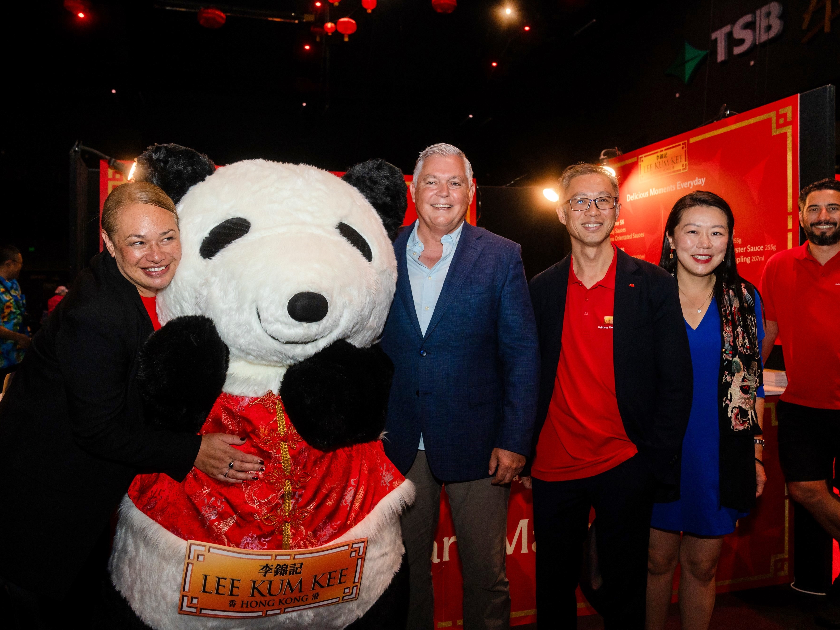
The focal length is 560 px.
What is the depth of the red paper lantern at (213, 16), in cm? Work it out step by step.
Edge pixels: (197, 18), (226, 18)
True span ≈ 35.9 cm
Span in the image = 226 - 197 = 29 px
Depth = focal length · true span / span in the image = 560 · 35.9 / 29 = 693.2 cm
